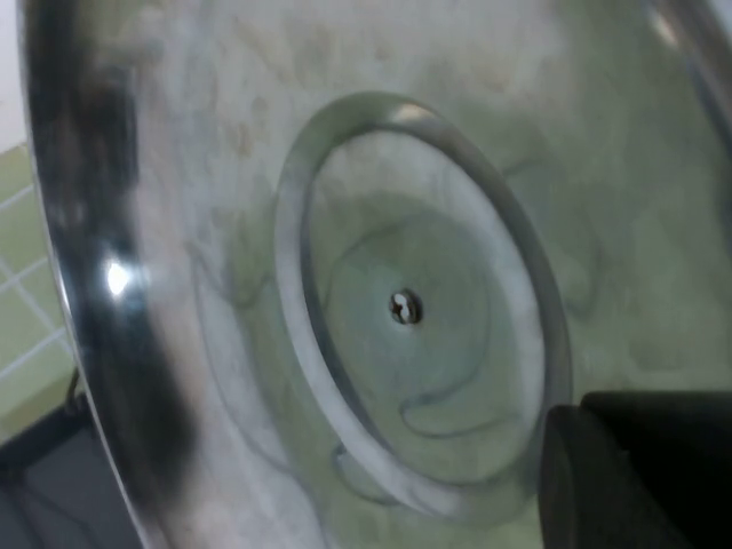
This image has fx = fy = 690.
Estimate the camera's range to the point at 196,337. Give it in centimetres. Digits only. 21.2
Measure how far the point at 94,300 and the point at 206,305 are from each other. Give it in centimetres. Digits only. 3.2
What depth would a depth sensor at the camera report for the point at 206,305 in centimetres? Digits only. 21.2
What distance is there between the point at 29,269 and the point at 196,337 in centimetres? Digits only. 23.6
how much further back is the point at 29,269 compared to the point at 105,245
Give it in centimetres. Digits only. 19.6
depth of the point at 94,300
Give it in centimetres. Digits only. 20.1
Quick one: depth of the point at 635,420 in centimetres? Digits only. 10.3
